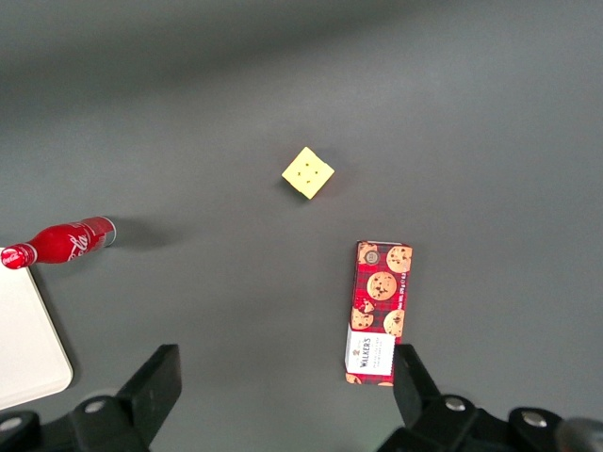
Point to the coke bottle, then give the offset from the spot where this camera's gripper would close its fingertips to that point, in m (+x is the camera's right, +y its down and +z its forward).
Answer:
(61, 241), offset (-0.314, -0.033, 0.322)

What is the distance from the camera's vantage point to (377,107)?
1.929 feet

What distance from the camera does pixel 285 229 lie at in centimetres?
61.0

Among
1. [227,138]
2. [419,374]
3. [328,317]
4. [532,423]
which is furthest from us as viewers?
[328,317]

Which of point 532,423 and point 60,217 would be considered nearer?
point 532,423

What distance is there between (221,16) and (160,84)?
143 millimetres

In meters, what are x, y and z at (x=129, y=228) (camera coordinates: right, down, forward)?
(-0.293, 0.003, 0.601)

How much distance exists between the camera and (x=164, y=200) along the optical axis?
0.597 m

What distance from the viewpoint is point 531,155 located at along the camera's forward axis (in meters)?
0.607

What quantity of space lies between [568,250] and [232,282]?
590mm

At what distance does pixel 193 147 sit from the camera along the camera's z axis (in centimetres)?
58.6

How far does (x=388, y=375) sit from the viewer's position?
0.609 meters

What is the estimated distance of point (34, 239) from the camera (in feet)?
1.502

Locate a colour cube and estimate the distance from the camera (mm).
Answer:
[308, 172], 545 mm

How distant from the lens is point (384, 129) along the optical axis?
0.593 meters

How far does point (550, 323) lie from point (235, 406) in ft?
1.935

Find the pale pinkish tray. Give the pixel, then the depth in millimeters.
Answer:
(28, 348), 622 millimeters

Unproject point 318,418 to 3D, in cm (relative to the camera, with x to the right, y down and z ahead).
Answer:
(2.4, 35.1, 66.0)

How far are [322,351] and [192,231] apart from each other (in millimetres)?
308

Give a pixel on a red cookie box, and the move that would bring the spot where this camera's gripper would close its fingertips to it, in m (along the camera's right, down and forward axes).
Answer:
[379, 314], offset (0.130, 0.091, 0.441)

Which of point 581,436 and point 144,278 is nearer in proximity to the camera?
point 581,436
